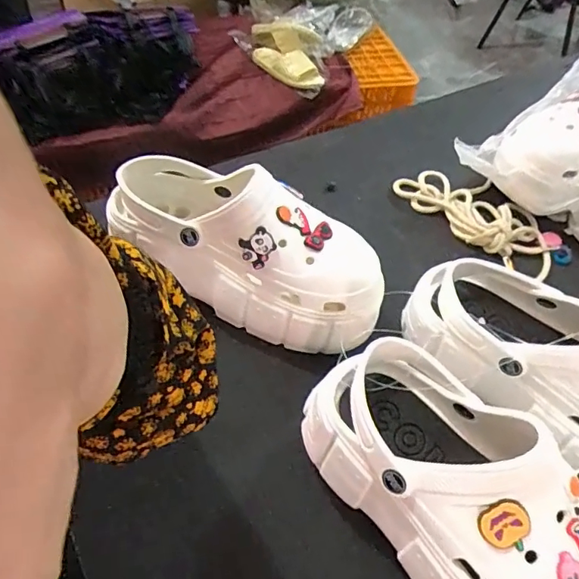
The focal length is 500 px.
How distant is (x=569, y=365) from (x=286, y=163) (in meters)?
0.389

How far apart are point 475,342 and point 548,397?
0.204 ft

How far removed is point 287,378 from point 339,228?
0.443 feet

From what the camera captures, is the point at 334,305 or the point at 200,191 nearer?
the point at 334,305

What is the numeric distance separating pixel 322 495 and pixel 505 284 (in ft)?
0.721

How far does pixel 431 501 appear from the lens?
0.292 m

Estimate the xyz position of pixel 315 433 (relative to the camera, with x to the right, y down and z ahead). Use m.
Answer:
(0.018, 0.099, 0.344)

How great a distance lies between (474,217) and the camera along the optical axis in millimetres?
558

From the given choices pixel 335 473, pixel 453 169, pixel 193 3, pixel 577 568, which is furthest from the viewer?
pixel 193 3

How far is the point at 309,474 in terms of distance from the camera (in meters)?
0.374

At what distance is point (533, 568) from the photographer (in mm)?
274

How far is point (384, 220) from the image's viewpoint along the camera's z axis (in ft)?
1.872

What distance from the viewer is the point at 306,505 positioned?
1.194 ft

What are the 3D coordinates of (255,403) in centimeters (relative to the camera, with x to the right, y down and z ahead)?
(-2.8, 9.4, 41.1)

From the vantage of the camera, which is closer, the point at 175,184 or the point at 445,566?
the point at 445,566

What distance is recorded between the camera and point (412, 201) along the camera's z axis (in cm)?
57.1

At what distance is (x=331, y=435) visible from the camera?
1.080 ft

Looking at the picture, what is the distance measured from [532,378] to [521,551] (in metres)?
0.124

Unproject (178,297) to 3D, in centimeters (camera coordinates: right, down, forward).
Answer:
(-5.1, 0.4, 22.9)

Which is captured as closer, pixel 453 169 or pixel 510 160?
pixel 510 160

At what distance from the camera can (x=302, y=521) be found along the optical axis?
358 mm

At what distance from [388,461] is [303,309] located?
0.144m

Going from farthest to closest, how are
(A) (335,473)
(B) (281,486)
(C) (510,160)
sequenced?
(C) (510,160) > (B) (281,486) > (A) (335,473)
